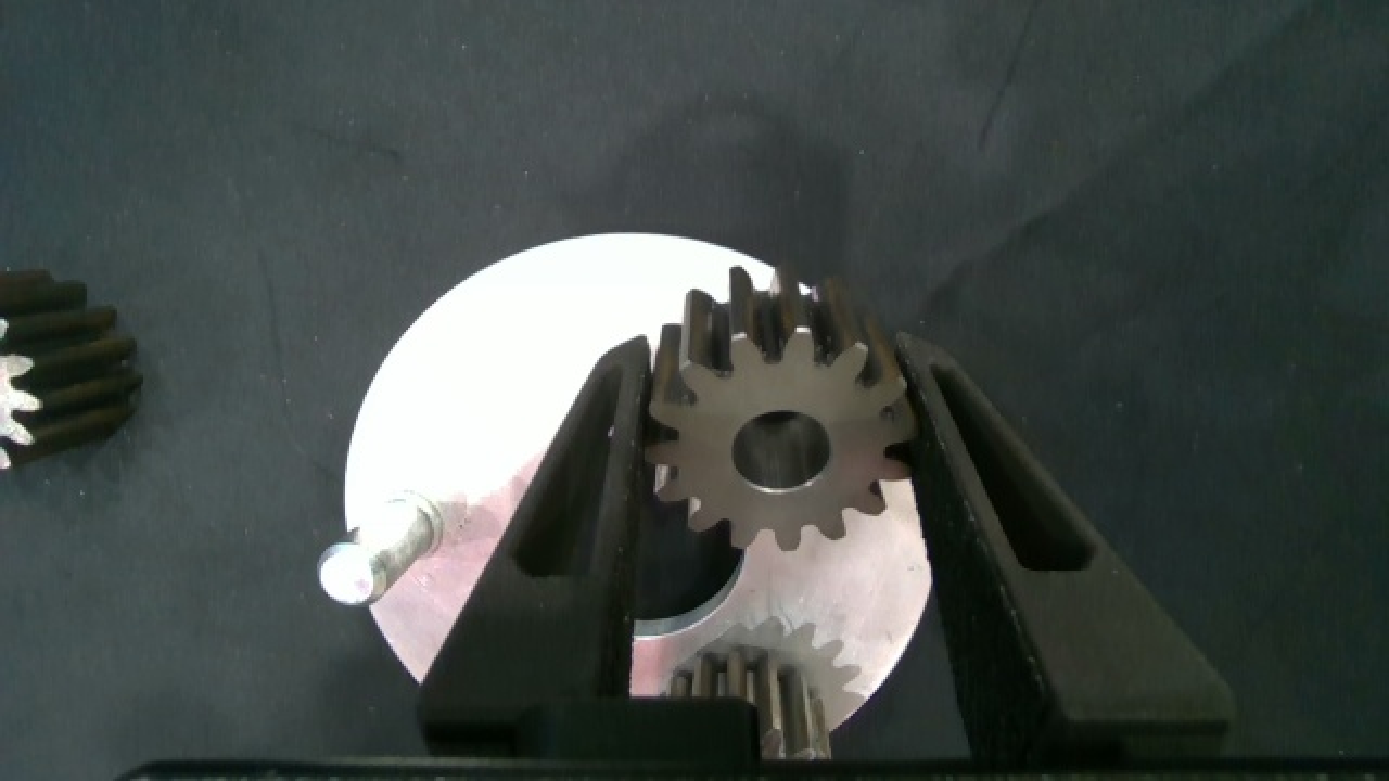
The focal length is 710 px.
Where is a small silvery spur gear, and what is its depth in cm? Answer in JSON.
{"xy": [778, 387], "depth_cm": 10.0}
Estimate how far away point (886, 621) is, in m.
0.166
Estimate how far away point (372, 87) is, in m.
0.148
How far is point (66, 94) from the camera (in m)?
0.152
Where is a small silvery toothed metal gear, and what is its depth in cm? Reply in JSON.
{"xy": [70, 380], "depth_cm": 15.2}
